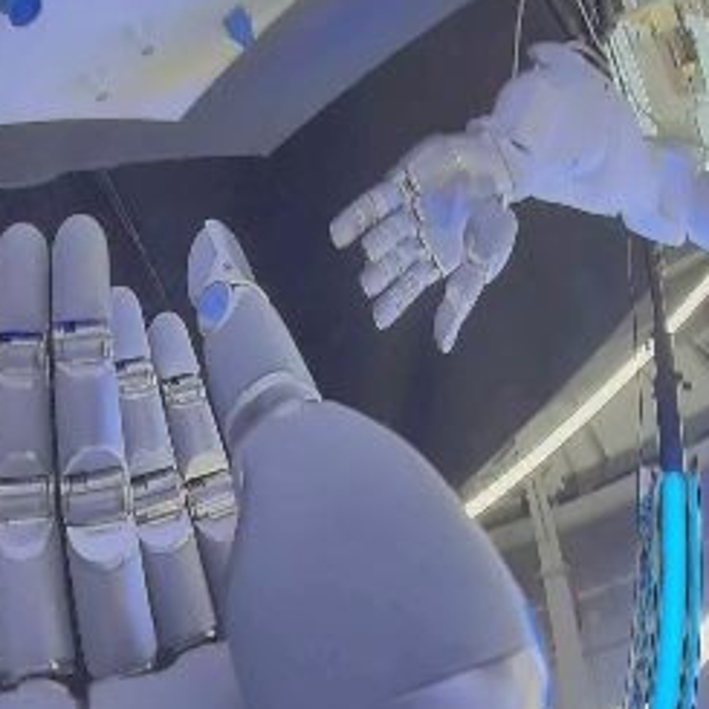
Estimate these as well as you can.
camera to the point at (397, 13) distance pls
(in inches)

Approx. 19.2 inches

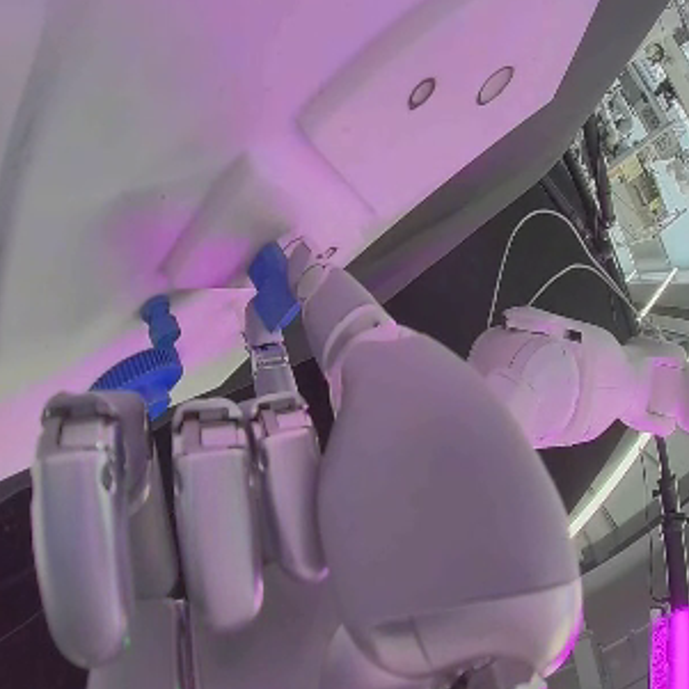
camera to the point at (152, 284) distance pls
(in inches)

Approx. 4.3 inches

